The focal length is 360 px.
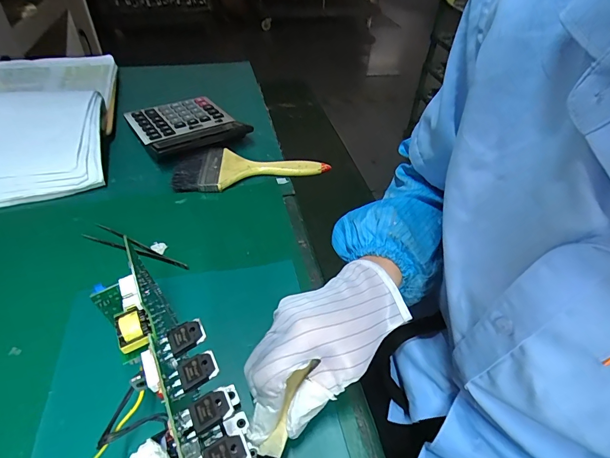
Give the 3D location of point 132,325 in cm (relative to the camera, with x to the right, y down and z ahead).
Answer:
(-10.7, 6.0, 22.4)

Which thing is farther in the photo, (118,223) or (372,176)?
(372,176)

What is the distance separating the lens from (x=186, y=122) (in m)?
0.58

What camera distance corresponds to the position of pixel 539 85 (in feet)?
0.73

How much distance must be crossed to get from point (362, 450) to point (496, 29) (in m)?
0.30

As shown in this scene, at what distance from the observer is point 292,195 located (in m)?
0.48

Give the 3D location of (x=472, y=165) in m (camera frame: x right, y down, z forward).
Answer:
(0.118, -0.045, 0.255)

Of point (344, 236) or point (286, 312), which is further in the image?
point (344, 236)

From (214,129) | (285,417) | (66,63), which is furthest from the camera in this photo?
(66,63)

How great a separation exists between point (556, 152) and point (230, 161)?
39.5cm

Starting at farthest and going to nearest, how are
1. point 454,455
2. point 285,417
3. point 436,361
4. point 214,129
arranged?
point 214,129 → point 436,361 → point 454,455 → point 285,417

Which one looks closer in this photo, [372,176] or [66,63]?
[66,63]

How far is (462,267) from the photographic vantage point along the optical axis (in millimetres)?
273

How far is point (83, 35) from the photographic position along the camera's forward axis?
1520 millimetres

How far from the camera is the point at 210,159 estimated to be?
0.51 meters

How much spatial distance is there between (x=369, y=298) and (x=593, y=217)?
150 mm

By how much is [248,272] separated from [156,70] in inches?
23.77

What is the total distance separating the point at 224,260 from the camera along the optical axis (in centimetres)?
39.8

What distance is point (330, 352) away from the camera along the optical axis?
10.03 inches

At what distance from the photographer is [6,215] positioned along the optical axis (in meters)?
0.44

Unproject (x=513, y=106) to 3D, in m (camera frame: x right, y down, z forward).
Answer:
(0.135, -0.079, 0.233)

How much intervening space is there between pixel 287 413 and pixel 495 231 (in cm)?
19.5

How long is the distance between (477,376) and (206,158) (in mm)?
418
